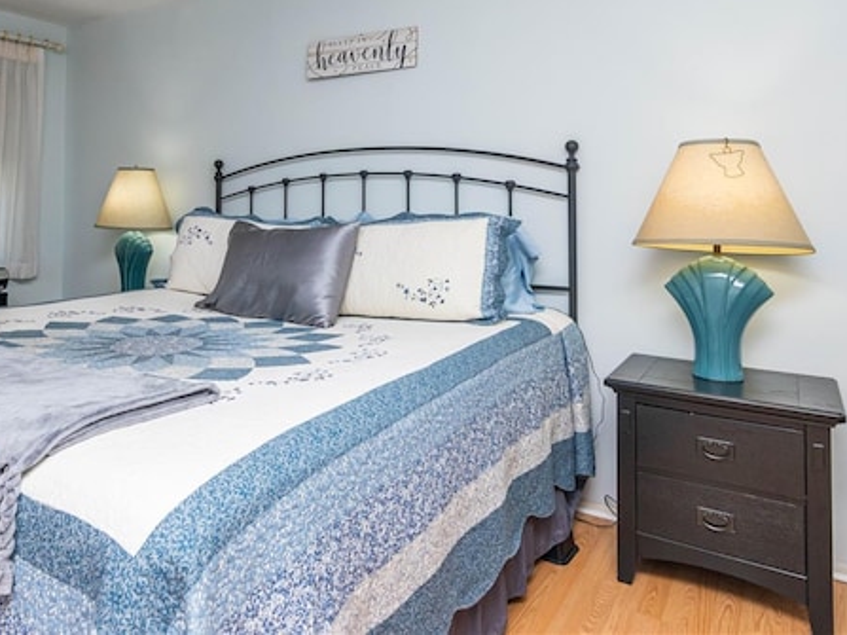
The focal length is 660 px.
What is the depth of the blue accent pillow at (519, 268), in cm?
236.5
